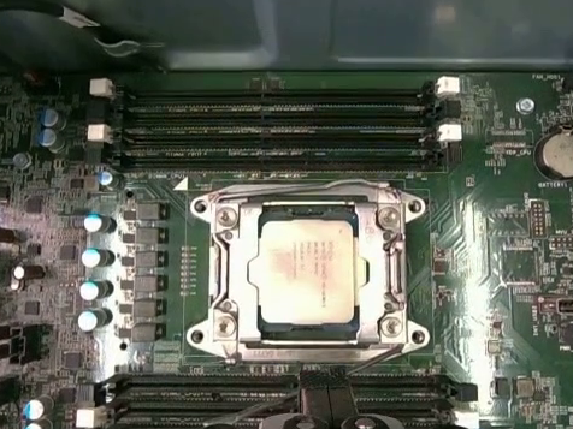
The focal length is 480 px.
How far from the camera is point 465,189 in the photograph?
0.688 ft

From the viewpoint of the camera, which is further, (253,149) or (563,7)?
(253,149)

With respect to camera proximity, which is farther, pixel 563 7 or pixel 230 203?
pixel 230 203

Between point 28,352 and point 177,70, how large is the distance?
13.8cm

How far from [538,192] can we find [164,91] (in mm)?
173

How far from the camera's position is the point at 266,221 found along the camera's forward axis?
8.11 inches

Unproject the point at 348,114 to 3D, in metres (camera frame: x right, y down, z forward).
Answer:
(0.028, -0.044, 0.211)

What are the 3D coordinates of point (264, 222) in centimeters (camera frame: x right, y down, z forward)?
(-0.9, 0.4, 20.6)

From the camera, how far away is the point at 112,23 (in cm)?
18.5

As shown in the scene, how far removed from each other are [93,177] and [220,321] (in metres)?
0.09

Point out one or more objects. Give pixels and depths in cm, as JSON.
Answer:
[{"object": "green motherboard", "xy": [517, 273], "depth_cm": 20.5}, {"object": "cpu", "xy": [306, 273], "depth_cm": 20.0}]

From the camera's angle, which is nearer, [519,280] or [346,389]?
[346,389]

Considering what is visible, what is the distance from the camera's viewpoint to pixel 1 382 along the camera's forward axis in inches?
7.75

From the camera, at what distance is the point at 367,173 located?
211mm

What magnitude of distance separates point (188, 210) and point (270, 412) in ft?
0.30

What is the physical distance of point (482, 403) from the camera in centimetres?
20.0

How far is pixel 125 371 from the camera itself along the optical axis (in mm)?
206

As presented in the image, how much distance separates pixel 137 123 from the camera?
213 millimetres
